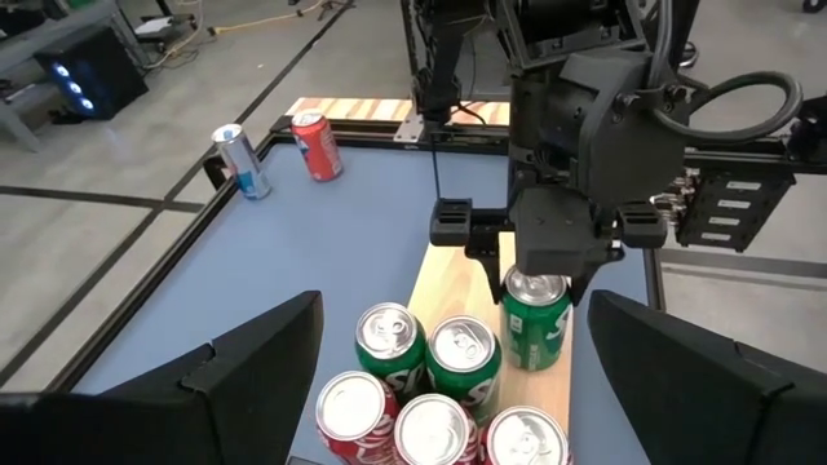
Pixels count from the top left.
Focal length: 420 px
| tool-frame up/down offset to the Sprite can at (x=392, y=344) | 14.8 cm down |
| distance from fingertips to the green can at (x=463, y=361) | 24.2 cm |
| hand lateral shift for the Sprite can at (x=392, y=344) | 3.2 cm to the left |
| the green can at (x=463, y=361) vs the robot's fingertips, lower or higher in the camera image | lower |
